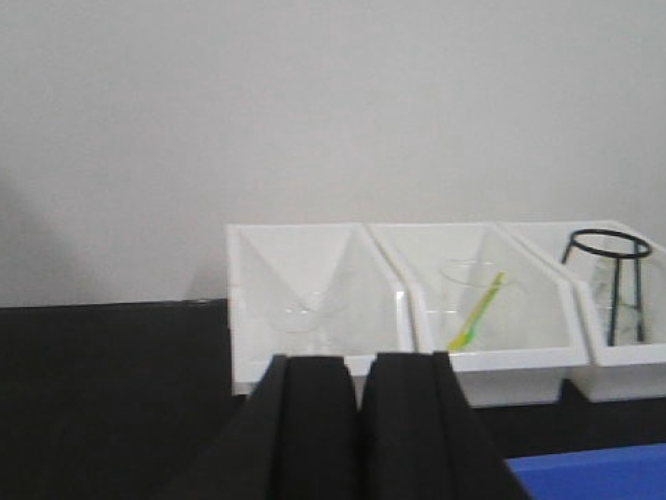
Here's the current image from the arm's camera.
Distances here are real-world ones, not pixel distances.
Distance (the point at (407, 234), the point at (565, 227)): 19.4 centimeters
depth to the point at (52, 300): 80.9 centimeters
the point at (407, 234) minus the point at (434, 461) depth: 69.8 centimeters
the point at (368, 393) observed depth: 10.5 centimeters
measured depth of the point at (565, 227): 80.9 centimeters
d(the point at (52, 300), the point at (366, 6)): 49.1 centimeters
